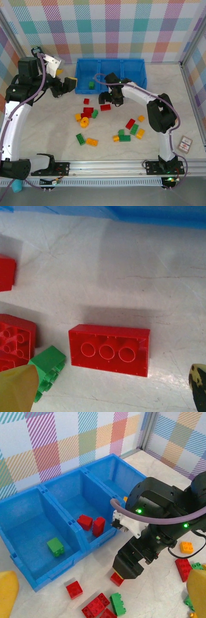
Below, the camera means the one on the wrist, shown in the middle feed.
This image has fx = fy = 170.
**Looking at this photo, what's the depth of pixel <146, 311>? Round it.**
About 5 in.

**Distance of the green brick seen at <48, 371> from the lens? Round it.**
Around 6 in.

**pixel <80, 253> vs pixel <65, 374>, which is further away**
Pixel <65, 374>, by depth.

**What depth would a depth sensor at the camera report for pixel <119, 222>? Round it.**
Pixel <119, 222> sits about 5 in away.

